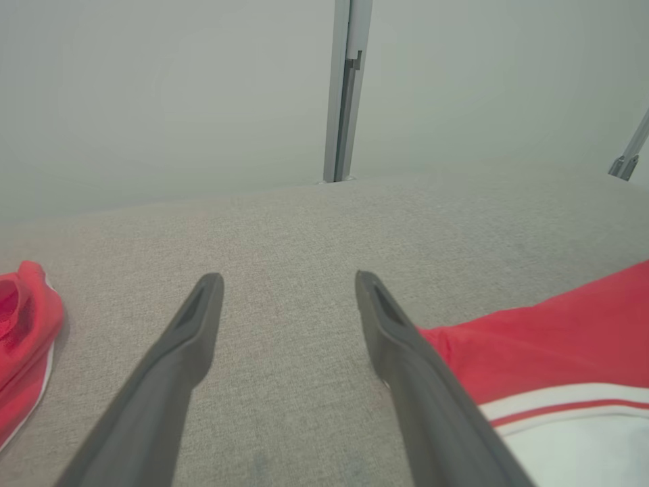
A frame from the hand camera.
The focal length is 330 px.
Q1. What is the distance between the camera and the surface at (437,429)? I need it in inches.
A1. Maybe 2.4 inches.

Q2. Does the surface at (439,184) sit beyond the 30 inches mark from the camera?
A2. no

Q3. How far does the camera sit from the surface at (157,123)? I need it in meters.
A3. About 0.574 meters.

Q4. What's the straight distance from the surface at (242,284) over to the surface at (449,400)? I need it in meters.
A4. Approximately 0.216 meters.

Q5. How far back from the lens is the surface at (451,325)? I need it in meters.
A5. 0.242 meters.

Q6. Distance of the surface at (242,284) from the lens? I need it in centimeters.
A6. 26.1 centimeters from the camera.

